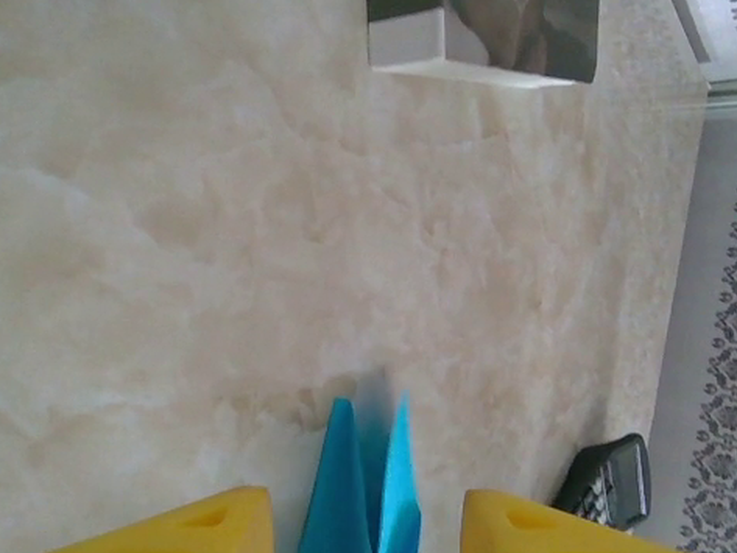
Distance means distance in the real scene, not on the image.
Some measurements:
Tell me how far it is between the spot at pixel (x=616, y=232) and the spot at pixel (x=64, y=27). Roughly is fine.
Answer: 0.50 metres
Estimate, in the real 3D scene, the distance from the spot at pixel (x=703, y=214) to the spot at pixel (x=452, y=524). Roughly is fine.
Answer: 0.64 metres
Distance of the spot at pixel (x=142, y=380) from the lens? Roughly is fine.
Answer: 0.21 metres
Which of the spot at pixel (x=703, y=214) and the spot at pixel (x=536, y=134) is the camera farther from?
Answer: the spot at pixel (x=703, y=214)
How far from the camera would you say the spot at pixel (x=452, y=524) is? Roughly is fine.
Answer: 0.38 metres
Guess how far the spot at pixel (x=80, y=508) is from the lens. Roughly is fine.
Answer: 0.19 metres
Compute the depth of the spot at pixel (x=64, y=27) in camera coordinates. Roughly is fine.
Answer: 0.18 metres
